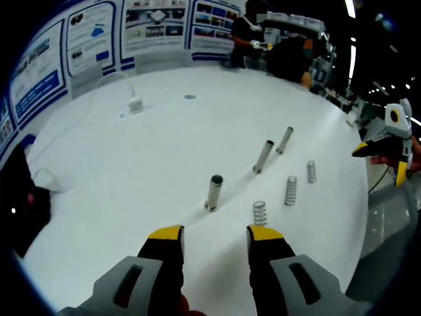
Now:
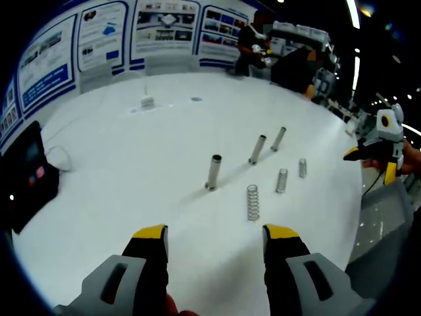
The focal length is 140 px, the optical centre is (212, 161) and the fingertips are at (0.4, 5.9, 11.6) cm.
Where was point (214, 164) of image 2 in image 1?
[213, 187]
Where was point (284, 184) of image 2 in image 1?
[294, 194]
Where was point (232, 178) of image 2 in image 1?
[236, 192]
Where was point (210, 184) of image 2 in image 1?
[211, 204]
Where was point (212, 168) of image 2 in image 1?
[211, 190]
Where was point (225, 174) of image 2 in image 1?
[228, 188]
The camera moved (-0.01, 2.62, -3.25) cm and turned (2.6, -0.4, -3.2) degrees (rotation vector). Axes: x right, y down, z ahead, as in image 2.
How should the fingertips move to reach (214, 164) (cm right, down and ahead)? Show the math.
Match in image 1: (213, 187)
Lens distortion: small
With the camera's turn undone = (213, 187) rotated by (-2.6, 0.4, 3.2) degrees = (212, 194)
Disparity in y = 194 − 164 = 30 px
Pixels from centre = 194 − 161 = 33 px
Depth = (focal length × move down − pixels from centre × move ahead) / disparity = (140 × 2.62 − 33 × (-3.25)) / 30 = (366.8 − (-107.25)) / 30 = 474.05 / 30 = 15.8 cm
Right of the camera = (x − centre x) × depth / focal length = (214 − 212) × 15.8 / 140 = 0.2 cm
Down from the camera = (y − centre y) × depth / focal length = (164 − 161) × 15.8 / 140 = 0.3 cm
Offset = (right, down, depth) − fingertips = (0.2, 0.3, 15.8) − (0.4, 5.9, 11.6) = (-0.2, -5.6, 4.2) cm
Between the fingers? no
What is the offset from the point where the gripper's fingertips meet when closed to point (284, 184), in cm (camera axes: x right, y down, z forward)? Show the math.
Match in image 1: (294, 194)
Lens distortion: too large to triangulate
Depth ≈ 21.2 cm
Right of the camera ≈ 12.1 cm
Down from the camera ≈ 3.8 cm
Offset = (right, down, depth) − fingertips = (12.1, 3.8, 21.2) − (0.4, 5.9, 11.6) = (11.7, -2.1, 9.6) cm
Between the fingers? no
